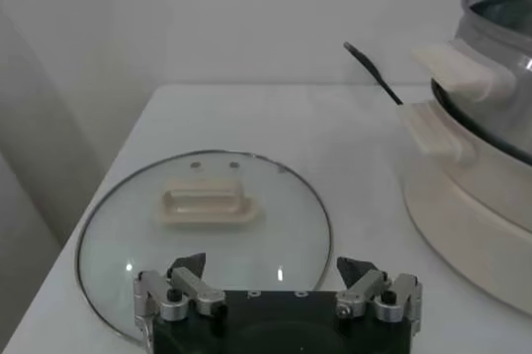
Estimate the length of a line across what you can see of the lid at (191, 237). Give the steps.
Actual span ≈ 27.9 cm
Edge pixels: (76, 271), (320, 200)
Apparent span = √((320 - 76)² + (271 - 200)²) = 254 px
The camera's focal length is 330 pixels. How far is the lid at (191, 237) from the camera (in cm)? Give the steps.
Distance = focal length · actual span / apparent span = 330 · 27.9 / 254 = 36.2 cm
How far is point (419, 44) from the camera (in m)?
0.595
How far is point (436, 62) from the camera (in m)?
0.249
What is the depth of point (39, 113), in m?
0.689
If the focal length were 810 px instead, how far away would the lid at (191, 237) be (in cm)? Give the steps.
Distance = focal length · actual span / apparent span = 810 · 27.9 / 254 = 89.0 cm
